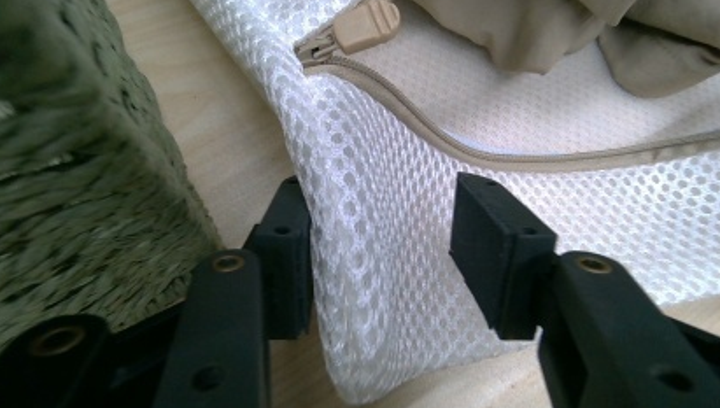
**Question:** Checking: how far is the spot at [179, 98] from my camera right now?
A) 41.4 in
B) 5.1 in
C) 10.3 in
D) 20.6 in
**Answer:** B

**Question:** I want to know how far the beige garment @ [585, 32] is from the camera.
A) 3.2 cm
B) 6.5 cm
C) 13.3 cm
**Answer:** C

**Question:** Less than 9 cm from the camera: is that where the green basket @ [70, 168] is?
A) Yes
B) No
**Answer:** A

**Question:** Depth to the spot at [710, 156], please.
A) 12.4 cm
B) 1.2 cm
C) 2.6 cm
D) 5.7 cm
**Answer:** A

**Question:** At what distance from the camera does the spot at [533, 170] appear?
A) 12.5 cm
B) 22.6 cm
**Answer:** A

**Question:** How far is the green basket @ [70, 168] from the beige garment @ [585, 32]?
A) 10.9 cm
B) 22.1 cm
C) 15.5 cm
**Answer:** C

